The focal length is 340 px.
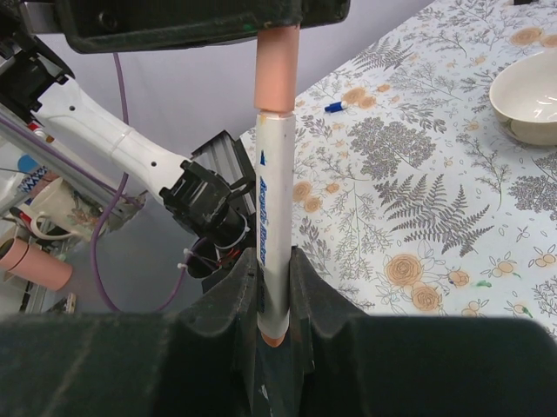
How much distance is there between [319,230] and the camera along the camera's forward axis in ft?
1.573

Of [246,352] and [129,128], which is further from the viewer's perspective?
[129,128]

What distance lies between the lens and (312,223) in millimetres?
494

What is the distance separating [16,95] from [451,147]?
0.546 m

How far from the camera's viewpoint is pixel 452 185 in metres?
0.417

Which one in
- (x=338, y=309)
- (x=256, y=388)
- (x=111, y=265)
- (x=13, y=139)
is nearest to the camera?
(x=338, y=309)

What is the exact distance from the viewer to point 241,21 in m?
0.093

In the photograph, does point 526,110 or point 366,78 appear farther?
point 366,78

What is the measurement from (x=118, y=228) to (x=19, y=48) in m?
0.447

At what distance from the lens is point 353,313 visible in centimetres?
8.0

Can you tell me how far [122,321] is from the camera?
0.035 metres

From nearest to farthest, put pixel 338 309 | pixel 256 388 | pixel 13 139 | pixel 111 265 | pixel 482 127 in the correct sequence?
pixel 338 309 → pixel 256 388 → pixel 482 127 → pixel 13 139 → pixel 111 265

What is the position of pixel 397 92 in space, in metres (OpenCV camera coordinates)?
(0.198, -0.200, 0.568)

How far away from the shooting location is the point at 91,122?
42.8cm

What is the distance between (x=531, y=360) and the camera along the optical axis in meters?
0.032

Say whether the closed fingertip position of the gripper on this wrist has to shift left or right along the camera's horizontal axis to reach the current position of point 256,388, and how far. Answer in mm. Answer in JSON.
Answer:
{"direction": "left", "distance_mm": 25}

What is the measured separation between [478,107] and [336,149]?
20.8 cm

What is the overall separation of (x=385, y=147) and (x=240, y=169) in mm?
283

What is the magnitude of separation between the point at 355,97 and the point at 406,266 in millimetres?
353

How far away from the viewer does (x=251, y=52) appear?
67.7cm

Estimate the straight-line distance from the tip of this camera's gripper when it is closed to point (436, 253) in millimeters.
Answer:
291

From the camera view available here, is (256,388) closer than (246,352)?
No

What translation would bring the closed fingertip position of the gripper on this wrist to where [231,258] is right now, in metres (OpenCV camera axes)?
(-0.073, 0.052, 0.381)

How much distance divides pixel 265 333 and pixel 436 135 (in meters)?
0.436

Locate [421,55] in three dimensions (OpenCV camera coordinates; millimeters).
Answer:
(250, -276, 594)

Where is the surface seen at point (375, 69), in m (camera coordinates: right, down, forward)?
(0.181, -0.267, 0.637)

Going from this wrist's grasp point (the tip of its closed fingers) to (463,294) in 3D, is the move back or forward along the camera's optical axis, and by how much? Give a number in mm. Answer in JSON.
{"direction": "forward", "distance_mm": 191}
